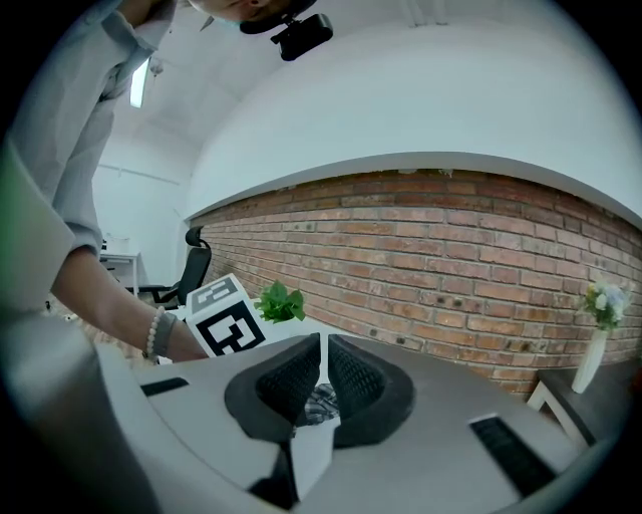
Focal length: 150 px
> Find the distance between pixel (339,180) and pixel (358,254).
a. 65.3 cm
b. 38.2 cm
b
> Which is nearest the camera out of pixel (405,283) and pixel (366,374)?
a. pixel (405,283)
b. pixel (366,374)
b
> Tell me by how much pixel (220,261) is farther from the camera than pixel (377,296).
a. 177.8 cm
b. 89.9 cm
b
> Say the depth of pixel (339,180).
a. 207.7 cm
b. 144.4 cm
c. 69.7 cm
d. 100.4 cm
c
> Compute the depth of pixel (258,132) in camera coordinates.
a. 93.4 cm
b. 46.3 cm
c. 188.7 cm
a
